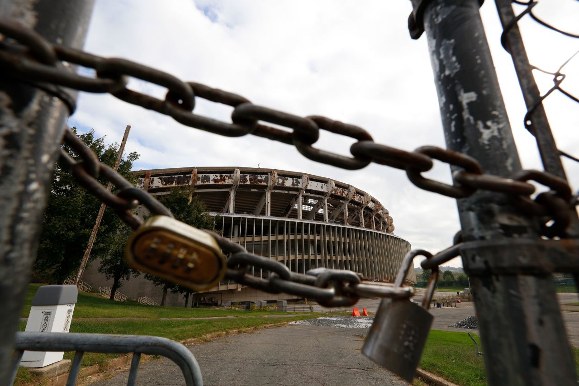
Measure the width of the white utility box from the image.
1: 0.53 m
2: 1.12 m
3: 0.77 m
1: 0.53 m
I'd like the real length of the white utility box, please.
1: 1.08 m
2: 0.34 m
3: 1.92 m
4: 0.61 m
1: 1.08 m
